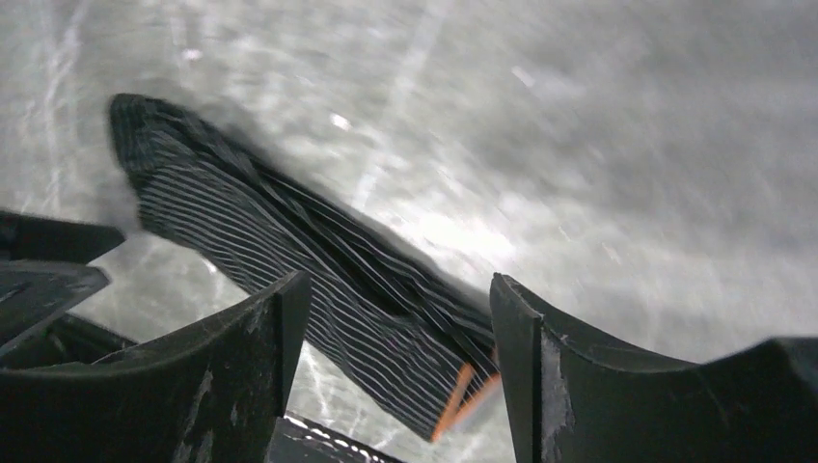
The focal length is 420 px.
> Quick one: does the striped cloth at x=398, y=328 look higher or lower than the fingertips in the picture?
Lower.
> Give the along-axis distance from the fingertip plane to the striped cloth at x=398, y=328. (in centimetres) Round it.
3 centimeters.
